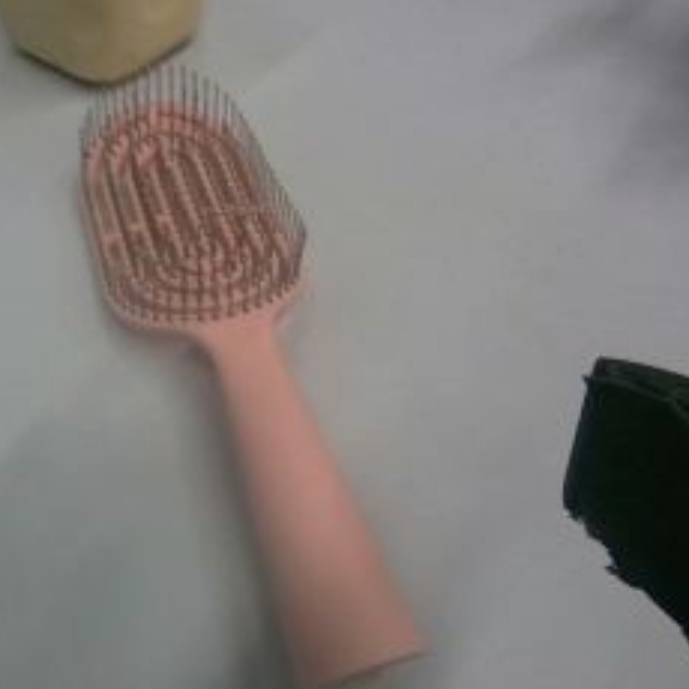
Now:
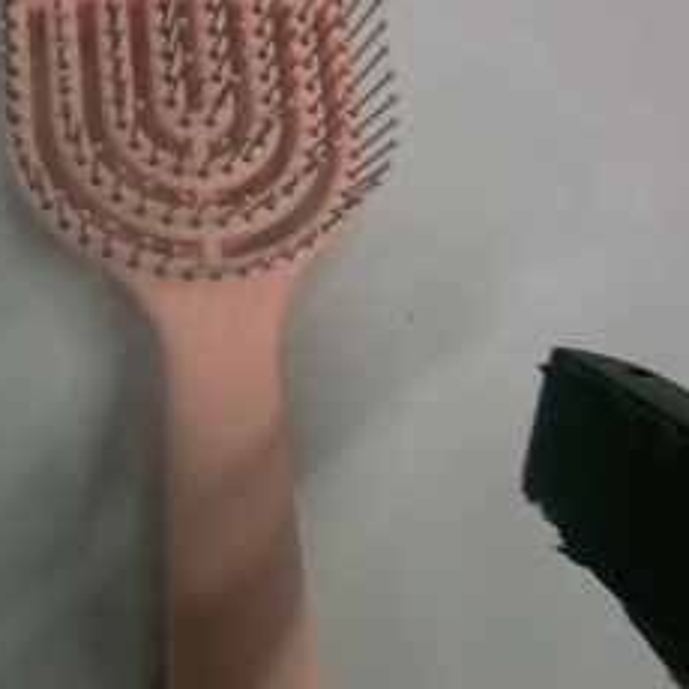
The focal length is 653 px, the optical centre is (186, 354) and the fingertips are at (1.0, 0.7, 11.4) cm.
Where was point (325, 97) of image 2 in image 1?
[263, 224]
